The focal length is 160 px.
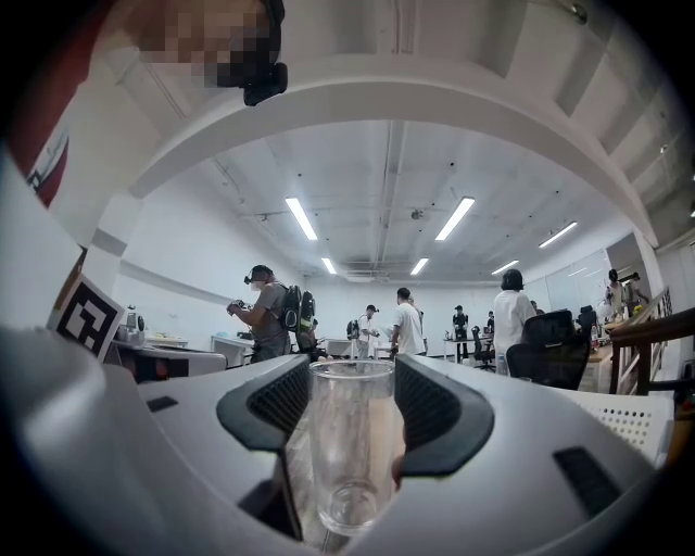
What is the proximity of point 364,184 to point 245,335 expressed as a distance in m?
3.666

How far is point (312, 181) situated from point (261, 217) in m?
1.238

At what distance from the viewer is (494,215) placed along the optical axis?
10.332 ft

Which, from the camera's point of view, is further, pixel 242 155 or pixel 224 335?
pixel 224 335

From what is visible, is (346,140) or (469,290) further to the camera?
(469,290)

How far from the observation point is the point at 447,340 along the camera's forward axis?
13.892ft

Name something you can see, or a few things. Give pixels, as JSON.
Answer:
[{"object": "cup", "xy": [351, 457]}]

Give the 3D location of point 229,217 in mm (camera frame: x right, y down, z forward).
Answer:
(-2446, -1167, 2748)

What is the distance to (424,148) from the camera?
2.015 meters

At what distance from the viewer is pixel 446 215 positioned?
3.427m

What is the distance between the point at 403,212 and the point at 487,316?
498.9cm

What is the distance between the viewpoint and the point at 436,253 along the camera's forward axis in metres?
5.154

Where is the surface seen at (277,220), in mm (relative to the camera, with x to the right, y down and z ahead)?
(-1686, -1247, 3437)

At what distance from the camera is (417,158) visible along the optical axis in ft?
7.193

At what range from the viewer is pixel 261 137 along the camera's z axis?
0.751m

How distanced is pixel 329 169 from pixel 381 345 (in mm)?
3464

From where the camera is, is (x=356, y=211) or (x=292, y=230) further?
(x=292, y=230)

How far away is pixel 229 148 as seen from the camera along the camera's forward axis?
0.775 m
